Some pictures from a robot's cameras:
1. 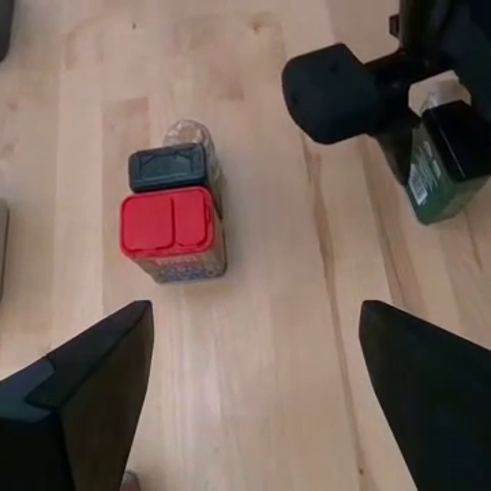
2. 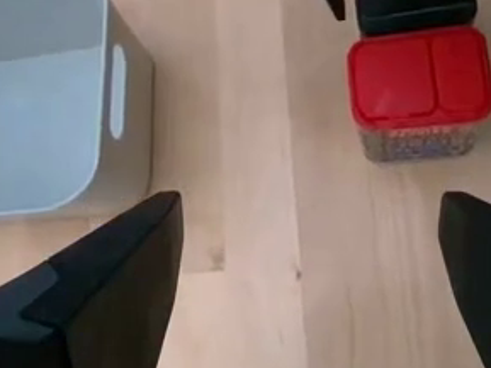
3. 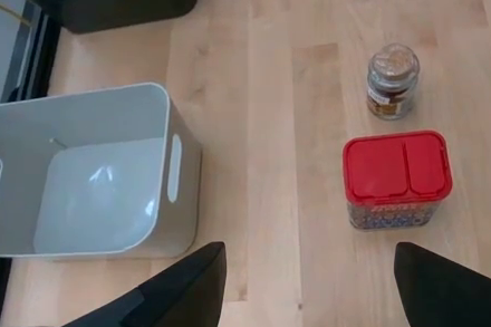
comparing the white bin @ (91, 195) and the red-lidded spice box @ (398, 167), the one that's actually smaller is the red-lidded spice box.
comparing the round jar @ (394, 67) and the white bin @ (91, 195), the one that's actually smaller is the round jar.
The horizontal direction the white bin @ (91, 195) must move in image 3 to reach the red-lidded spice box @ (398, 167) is right.
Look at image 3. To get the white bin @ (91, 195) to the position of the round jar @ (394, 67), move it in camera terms 0.280m right, 0.098m up and 0.092m back.
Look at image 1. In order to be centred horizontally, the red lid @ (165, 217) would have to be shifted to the right.
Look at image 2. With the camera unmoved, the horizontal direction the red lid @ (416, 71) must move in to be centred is left.
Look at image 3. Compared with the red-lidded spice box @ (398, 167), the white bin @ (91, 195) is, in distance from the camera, farther.
